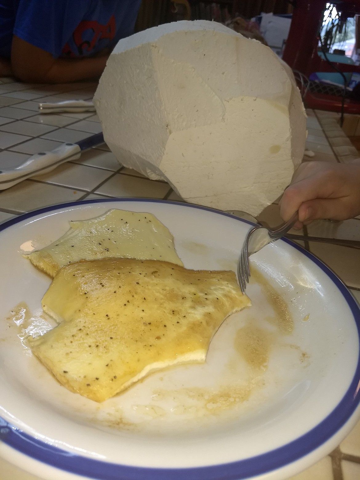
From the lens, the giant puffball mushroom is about 418 mm away.
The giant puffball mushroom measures 188 mm across.
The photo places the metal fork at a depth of 386 mm.
